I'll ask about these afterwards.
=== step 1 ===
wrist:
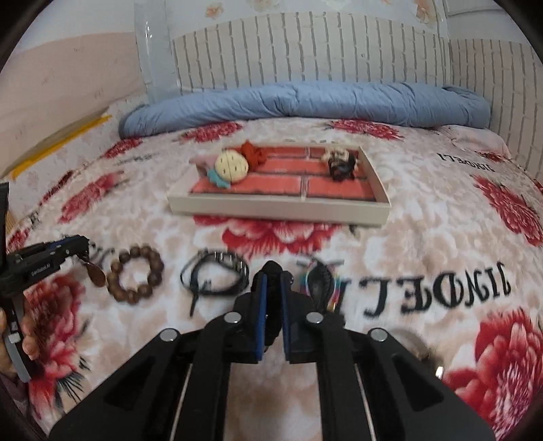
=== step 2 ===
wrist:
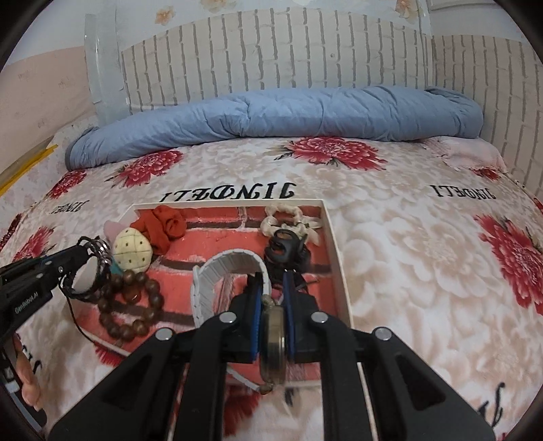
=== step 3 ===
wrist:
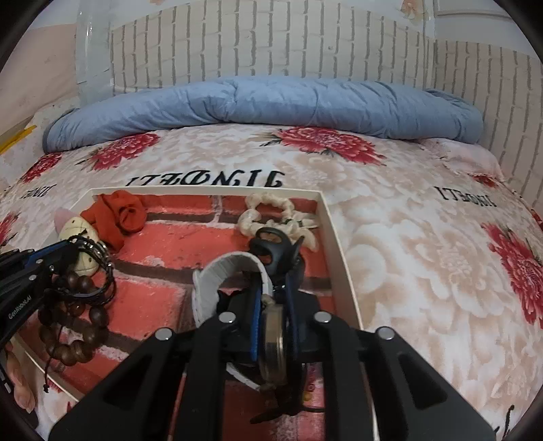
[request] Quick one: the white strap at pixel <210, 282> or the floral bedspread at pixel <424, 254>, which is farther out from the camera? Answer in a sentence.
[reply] Between the floral bedspread at pixel <424, 254> and the white strap at pixel <210, 282>, the greater distance from the camera belongs to the floral bedspread.
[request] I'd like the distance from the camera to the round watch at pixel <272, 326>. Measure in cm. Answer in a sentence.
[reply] The depth of the round watch at pixel <272, 326> is 8.6 centimetres.
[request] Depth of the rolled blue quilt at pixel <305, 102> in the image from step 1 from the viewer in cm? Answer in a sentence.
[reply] Relative to the camera, the rolled blue quilt at pixel <305, 102> in the image from step 1 sits at a depth of 74.6 centimetres.
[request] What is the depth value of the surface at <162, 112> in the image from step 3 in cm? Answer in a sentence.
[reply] In camera coordinates, the surface at <162, 112> in the image from step 3 has a depth of 53.2 centimetres.
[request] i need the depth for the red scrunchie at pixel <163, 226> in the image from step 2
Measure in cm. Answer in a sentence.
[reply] The camera is separated from the red scrunchie at pixel <163, 226> in the image from step 2 by 26.0 centimetres.
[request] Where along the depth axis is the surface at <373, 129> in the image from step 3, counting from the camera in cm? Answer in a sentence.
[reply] The picture puts the surface at <373, 129> in the image from step 3 at a depth of 55.9 centimetres.
